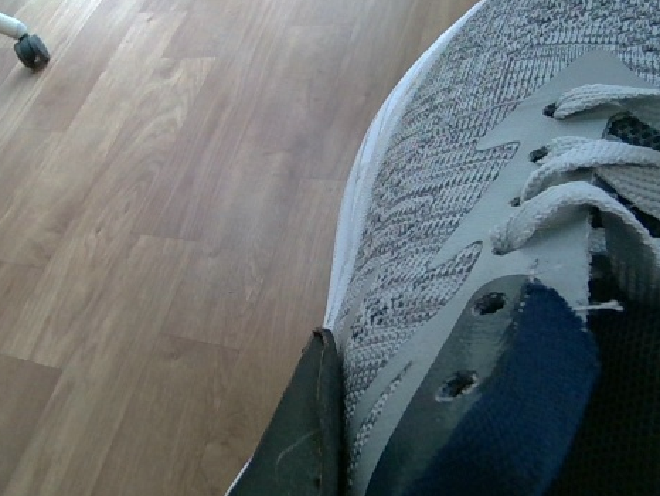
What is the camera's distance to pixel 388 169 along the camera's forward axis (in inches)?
5.09

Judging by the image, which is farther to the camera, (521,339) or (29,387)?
(29,387)

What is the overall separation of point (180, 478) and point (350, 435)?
56.2cm

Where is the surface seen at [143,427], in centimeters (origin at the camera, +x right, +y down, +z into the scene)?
(-20.5, 19.7, 61.3)

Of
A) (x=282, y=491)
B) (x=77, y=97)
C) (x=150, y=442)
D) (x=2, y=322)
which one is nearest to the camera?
(x=282, y=491)

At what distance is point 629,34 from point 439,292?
0.074 m

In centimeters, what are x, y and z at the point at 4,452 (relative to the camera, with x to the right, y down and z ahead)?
(-38.0, 24.0, 63.9)

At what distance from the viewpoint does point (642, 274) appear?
0.085 metres

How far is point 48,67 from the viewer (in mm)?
1017

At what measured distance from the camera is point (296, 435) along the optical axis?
7.3 cm

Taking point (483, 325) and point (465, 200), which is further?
point (465, 200)

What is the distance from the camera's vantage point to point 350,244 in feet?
0.452

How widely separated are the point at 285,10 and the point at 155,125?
292 mm

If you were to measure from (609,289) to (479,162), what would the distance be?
3.1cm

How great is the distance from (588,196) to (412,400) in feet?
0.125

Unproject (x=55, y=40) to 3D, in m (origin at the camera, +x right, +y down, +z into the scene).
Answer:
(-0.540, -0.409, 1.060)

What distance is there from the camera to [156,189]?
0.785 meters

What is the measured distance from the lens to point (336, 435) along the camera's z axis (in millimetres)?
74

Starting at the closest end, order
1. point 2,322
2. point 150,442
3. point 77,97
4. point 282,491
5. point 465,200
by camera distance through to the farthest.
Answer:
point 282,491 → point 465,200 → point 150,442 → point 2,322 → point 77,97

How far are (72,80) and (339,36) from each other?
0.492 m

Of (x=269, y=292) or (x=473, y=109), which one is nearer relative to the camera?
(x=473, y=109)

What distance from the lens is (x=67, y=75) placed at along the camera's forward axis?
0.988 meters

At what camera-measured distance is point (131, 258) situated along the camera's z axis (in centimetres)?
73.5
